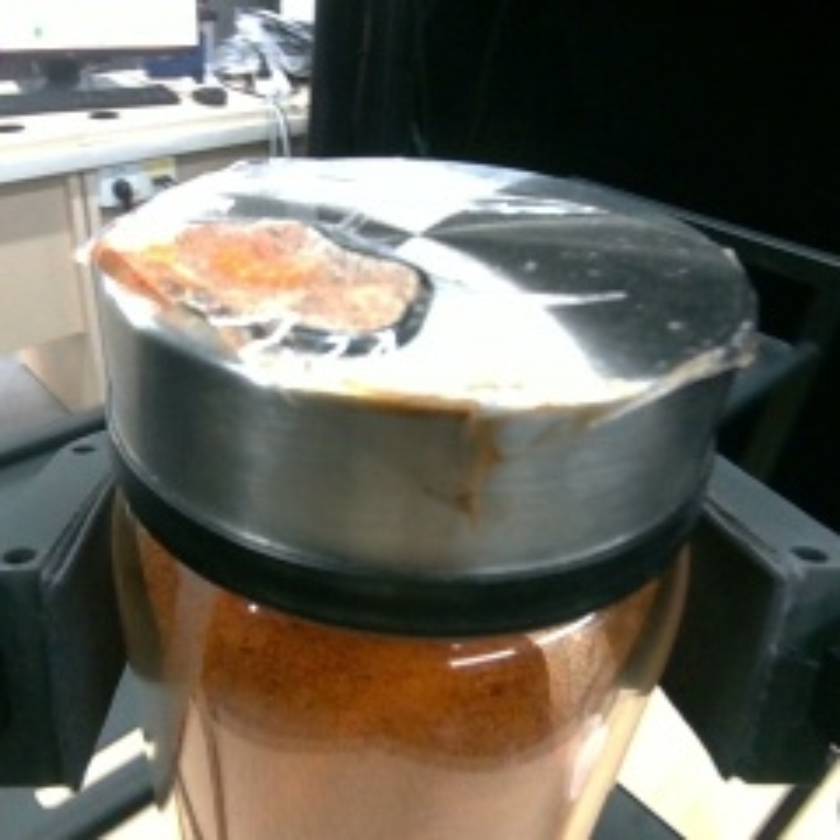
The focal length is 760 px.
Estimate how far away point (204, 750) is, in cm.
7.3
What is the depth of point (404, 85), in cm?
109.6
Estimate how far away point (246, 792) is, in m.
0.072
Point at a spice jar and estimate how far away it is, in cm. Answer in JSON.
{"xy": [425, 344], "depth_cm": 5.4}
